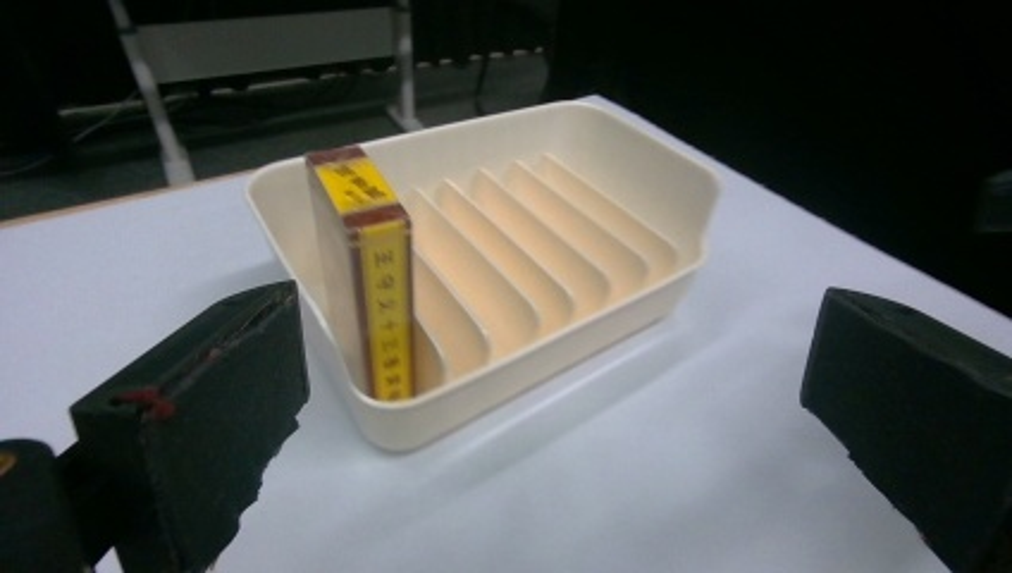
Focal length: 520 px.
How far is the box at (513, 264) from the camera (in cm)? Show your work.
Real size ≈ 16.0 cm
Edge pixels: (445, 127), (565, 367)
Size in the image = √((565 − 445)² + (367 − 127)²) = 268 px
Depth = focal length × real size ÷ size in the image = 520 × 16.0 ÷ 268 = 31.0 cm
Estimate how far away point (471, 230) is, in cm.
30.1
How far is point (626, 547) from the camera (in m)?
0.228
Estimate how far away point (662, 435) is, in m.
0.273
